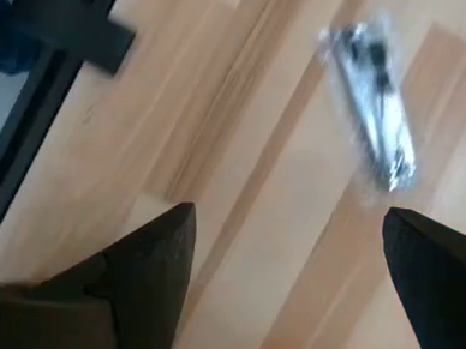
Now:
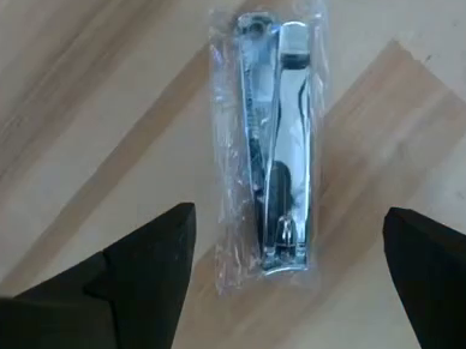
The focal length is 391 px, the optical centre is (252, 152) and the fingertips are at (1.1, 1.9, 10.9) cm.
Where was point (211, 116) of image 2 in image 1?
[330, 98]
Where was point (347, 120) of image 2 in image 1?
[416, 82]
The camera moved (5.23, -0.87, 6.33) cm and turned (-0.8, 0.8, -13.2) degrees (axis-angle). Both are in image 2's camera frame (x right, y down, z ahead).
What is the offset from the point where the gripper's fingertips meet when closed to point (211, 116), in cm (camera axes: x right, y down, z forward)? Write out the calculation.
In image 1: (330, 98)
Lens distortion: small
With the camera's turn undone = (330, 98) rotated by (0.8, -0.8, 13.2) degrees = (335, 111)
Shift in x = 335 - 211 = 124 px
Pixels from centre = 335 - 252 = 83 px
Depth = (focal length * move right - pixels from centre * move ahead) / shift = (391 * 5.23 - 83 * 6.33) / 124 = (2044.93 - 525.39) / 124 = 1519.54 / 124 = 12.3 cm
Right of the camera = (x - centre x) * depth / focal length = (211 - 252) * 12.3 / 391 = -1.3 cm
Down from the camera = (y - centre y) * depth / focal length = (116 - 152) * 12.3 / 391 = -1.1 cm
From the fingertips = (right, down, depth) - fingertips = (-1.3, -1.1, 12.3) - (1.1, 1.9, 10.9) = (-2.4, -3.0, 1.4) cm
Between the fingers? no
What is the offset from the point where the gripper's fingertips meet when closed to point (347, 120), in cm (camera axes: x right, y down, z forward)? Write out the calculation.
In image 1: (416, 82)
Lens distortion: small
With the camera's turn undone = (416, 82) rotated by (0.8, -0.8, 13.2) degrees = (422, 115)
Shift in x = 422 - 347 = 75 px
Pixels from centre = 422 - 252 = 170 px
Depth = (focal length * move right - pixels from centre * move ahead) / shift = (391 * 5.23 - 170 * 6.33) / 75 = (2044.93 - 1076.1) / 75 = 968.83 / 75 = 12.9 cm
Right of the camera = (x - centre x) * depth / focal length = (347 - 252) * 12.9 / 391 = 3.1 cm
Down from the camera = (y - centre y) * depth / focal length = (120 - 152) * 12.9 / 391 = -1.1 cm
From the fingertips = (right, down, depth) - fingertips = (3.1, -1.1, 12.9) - (1.1, 1.9, 10.9) = (2.0, -3.0, 2.0) cm
Between the fingers? no
